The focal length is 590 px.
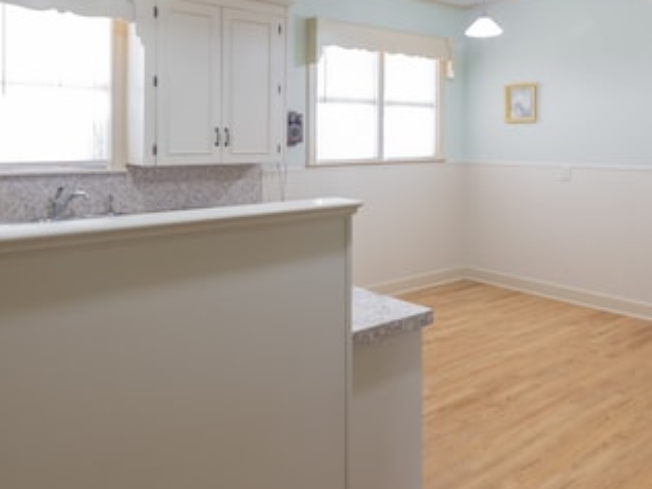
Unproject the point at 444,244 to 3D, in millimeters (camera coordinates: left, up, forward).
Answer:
(-1115, 30, 5789)

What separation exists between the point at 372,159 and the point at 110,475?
431cm

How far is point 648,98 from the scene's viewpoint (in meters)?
4.56

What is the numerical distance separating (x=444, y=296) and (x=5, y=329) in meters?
4.76

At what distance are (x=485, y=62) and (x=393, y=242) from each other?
196 cm

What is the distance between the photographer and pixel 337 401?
1.38 m

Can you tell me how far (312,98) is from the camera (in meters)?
4.64

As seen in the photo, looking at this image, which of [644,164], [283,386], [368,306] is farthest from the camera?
[644,164]

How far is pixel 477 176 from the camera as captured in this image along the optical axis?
5784 millimetres

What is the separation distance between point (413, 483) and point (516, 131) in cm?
441

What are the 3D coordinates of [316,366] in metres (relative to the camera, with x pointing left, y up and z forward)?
(0.02, -0.26, 1.33)

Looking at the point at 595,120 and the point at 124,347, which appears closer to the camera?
the point at 124,347

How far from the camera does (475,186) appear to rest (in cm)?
581

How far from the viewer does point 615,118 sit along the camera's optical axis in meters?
4.78

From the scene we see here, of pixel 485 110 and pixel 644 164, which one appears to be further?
pixel 485 110

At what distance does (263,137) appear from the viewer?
3.85 meters

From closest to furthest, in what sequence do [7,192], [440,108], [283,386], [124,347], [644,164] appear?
[124,347], [283,386], [7,192], [644,164], [440,108]

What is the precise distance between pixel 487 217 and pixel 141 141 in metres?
3.55

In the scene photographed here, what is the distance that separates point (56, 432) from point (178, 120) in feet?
8.93

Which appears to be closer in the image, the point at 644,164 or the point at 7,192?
the point at 7,192

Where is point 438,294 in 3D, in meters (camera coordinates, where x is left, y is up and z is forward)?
(-0.99, -0.41, 5.46)

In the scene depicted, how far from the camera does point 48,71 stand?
3182mm

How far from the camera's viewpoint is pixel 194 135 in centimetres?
352
